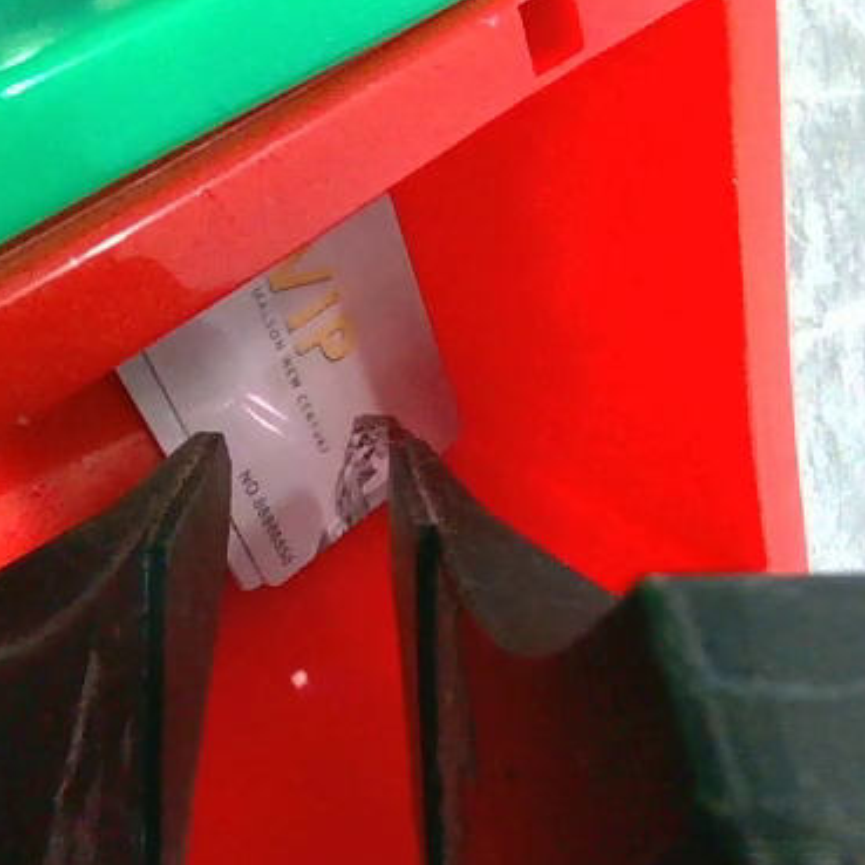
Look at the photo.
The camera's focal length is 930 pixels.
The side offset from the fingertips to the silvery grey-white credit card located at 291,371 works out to 0.006 m left.
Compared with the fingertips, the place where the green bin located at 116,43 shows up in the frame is higher.
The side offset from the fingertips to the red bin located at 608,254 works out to 0.041 m right.
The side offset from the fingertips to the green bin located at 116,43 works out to 0.012 m left.
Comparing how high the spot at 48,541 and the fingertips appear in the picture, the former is lower.
